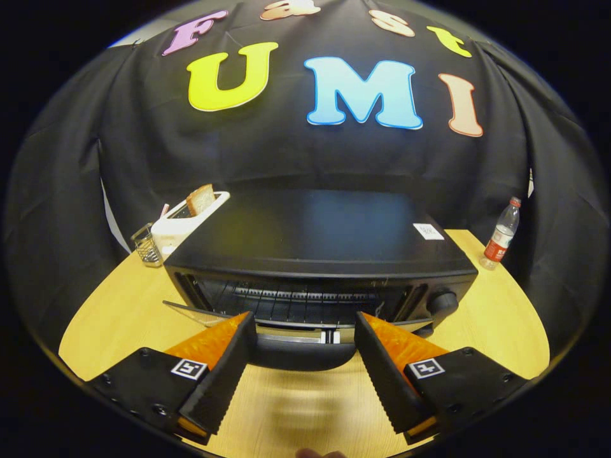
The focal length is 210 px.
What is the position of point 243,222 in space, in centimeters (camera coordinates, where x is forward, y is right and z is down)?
(24.6, -7.7, -0.9)

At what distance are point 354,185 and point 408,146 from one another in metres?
0.224

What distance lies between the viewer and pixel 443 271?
0.488 ft

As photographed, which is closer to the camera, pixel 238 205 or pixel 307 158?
pixel 238 205

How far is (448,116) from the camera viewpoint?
435 mm

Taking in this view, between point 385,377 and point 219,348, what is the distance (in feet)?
0.281

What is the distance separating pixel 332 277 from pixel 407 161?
0.553 m

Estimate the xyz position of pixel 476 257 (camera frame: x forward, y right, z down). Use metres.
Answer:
(0.450, 0.516, 0.097)

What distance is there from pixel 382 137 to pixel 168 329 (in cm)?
73.6

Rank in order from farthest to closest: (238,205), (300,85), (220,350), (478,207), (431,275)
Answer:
(478,207)
(300,85)
(238,205)
(431,275)
(220,350)

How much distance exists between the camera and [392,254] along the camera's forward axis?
176 millimetres

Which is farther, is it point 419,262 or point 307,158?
point 307,158

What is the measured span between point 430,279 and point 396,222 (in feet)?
0.352

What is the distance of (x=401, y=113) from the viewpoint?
0.458 meters

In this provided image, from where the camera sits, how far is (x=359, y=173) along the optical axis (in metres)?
0.562

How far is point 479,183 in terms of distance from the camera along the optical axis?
0.532 m

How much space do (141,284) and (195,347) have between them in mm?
461

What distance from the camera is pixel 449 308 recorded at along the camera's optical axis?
5.71 inches

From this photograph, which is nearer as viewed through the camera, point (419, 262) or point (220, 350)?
point (220, 350)

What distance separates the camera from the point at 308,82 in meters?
0.430

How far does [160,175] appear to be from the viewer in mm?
561

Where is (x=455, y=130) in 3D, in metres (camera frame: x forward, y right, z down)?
(0.457, 0.493, -0.379)

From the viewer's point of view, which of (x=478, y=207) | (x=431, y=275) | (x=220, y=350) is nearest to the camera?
(x=220, y=350)
